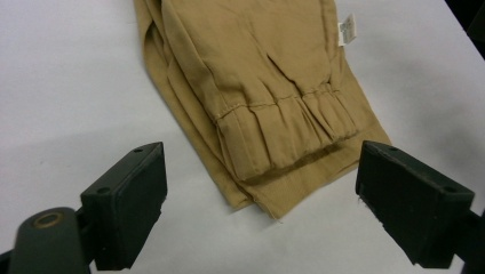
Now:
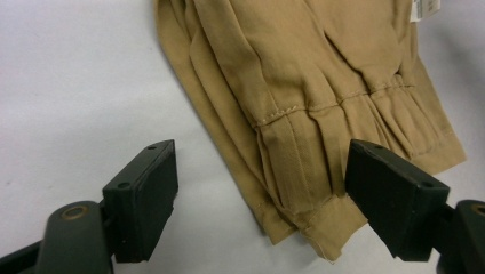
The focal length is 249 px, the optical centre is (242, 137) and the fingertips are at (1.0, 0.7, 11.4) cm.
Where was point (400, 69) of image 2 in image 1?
[330, 79]
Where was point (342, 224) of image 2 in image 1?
[290, 194]
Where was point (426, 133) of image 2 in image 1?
[345, 122]
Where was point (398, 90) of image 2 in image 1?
[326, 94]
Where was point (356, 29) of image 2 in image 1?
[291, 52]
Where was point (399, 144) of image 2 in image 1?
[324, 130]
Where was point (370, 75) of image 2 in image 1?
[300, 83]
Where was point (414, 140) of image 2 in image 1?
[335, 127]
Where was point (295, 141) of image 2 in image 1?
[239, 126]
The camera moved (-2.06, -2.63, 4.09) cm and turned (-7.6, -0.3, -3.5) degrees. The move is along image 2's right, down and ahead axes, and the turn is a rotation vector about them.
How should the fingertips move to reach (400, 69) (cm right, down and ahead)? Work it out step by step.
In image 1: (330, 79)
Lens distortion: small
With the camera's turn undone = (330, 79) rotated by (7.6, 0.3, 3.5) degrees = (340, 49)
Disparity in x = 340 - 400 = -60 px
Pixels from centre = 340 - 242 = 98 px
Depth = (focal length · move right - pixels from centre · move ahead) / disparity = (249 · (-2.06) - 98 · 4.09) / (-60) = (-512.94 - 400.82) / (-60) = -913.76 / (-60) = 15.2 cm
Right of the camera ≈ 9.8 cm
Down from the camera ≈ -4.2 cm
From the fingertips = (right, down, depth) - fingertips = (9.8, -4.2, 15.2) - (1.0, 0.7, 11.4) = (8.8, -4.9, 3.8) cm
Between the fingers? no
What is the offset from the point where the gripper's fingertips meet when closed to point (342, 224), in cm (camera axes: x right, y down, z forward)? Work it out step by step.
In image 1: (290, 194)
Lens distortion: small
With the camera's turn undone = (290, 194) rotated by (7.6, 0.3, 3.5) degrees = (288, 163)
Disparity in y = 163 - 224 = -61 px
Pixels from centre = 163 - 137 = 26 px
Depth = (focal length · move down - pixels from centre · move ahead) / disparity = (249 · (-2.63) - 26 · 4.09) / (-61) = (-654.87 - 106.34) / (-61) = -761.21 / (-61) = 12.5 cm
Right of the camera = (x - centre x) · depth / focal length = (342 - 242) · 12.5 / 249 = 5.0 cm
Down from the camera = (y - centre y) · depth / focal length = (224 - 137) · 12.5 / 249 = 4.4 cm
From the fingertips = (right, down, depth) - fingertips = (5.0, 4.4, 12.5) - (1.0, 0.7, 11.4) = (4.0, 3.7, 1.1) cm
Between the fingers? no
